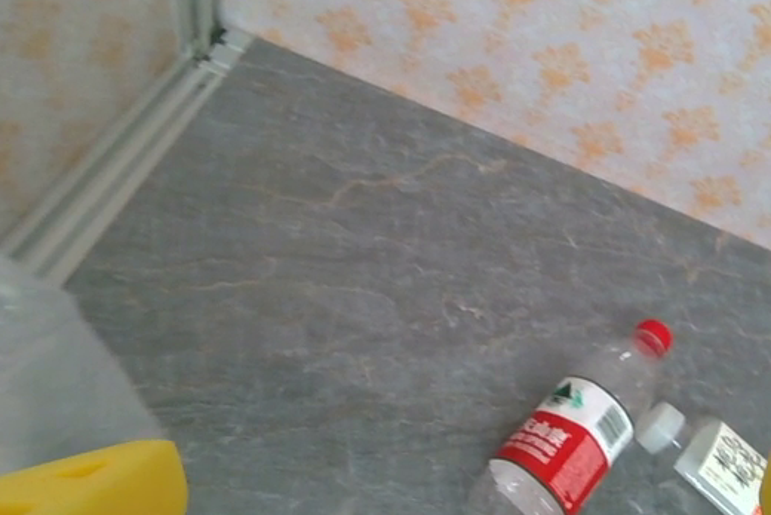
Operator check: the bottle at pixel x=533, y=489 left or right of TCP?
right
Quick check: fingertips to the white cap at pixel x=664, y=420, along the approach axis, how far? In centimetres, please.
about 28.4 centimetres
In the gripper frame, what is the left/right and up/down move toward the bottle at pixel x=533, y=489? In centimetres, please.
right 4.1 centimetres and down 23.3 centimetres
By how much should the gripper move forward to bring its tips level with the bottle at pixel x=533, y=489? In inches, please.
about 8.1 inches
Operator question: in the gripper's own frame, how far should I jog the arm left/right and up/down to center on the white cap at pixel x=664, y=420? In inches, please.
right 6.0 inches and down 9.6 inches
